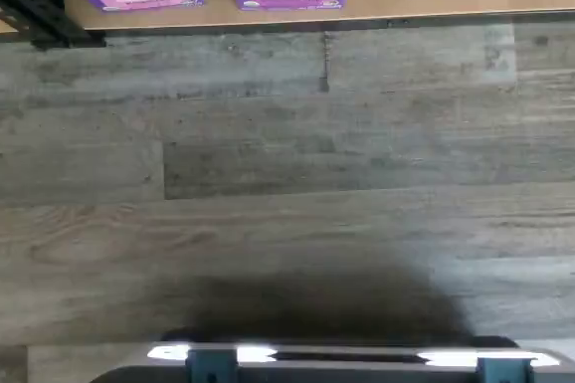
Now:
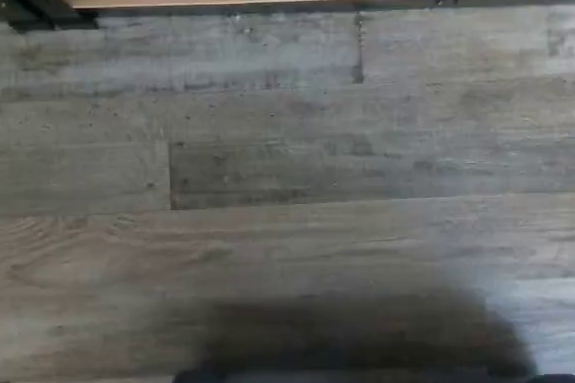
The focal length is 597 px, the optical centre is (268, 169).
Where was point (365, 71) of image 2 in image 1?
[330, 81]
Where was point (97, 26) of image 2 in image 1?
[105, 44]
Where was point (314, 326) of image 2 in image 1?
[286, 298]
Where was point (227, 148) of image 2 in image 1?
[212, 147]
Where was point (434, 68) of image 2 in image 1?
[388, 79]
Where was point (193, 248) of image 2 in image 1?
[183, 231]
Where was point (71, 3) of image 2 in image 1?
[83, 25]
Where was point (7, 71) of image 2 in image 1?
[29, 82]
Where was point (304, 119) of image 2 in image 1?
[278, 123]
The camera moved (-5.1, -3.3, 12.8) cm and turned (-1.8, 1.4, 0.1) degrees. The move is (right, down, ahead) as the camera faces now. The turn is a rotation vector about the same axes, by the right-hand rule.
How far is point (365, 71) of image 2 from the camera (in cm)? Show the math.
In image 1: (330, 81)
Lens distortion: small
With the camera's turn undone = (330, 81) rotated by (1.8, -1.4, -0.1) degrees = (315, 62)
Shift in x = 315 - 365 = -50 px
Pixels from centre = 315 - 268 = 47 px
Depth = (focal length × move right - pixels from centre × move ahead) / shift = (597 × (-5.1) - 47 × 12.8) / (-50) = (-3044.7 - 601.6) / (-50) = -3646.3 / (-50) = 72.9 cm
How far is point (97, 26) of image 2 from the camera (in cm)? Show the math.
In image 1: (105, 44)
Lens distortion: small
With the camera's turn undone = (105, 44) rotated by (1.8, -1.4, -0.1) degrees = (88, 24)
Shift in x = 88 - 97 = -9 px, too small to triangulate
Depth by eye ≈ 74.2 cm
